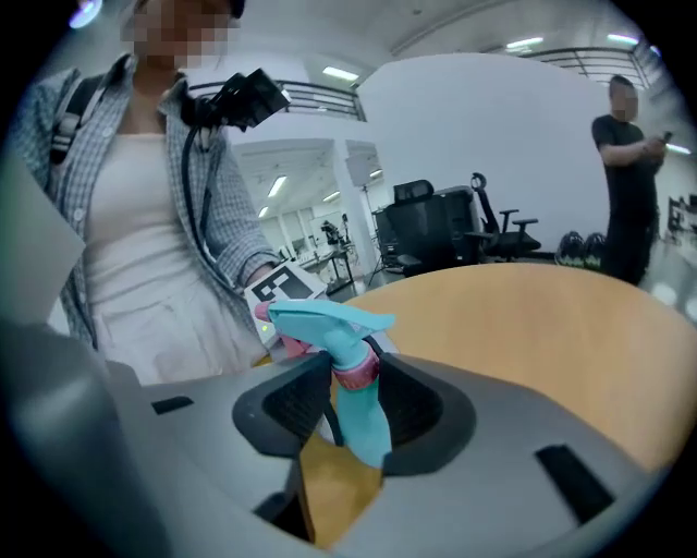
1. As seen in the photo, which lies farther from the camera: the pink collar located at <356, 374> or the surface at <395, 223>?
The surface at <395, 223> is more distant.
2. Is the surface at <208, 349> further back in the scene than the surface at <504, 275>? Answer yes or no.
No.
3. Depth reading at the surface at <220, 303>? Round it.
Depth: 24 centimetres.
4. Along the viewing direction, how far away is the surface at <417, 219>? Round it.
Depth: 128 centimetres.
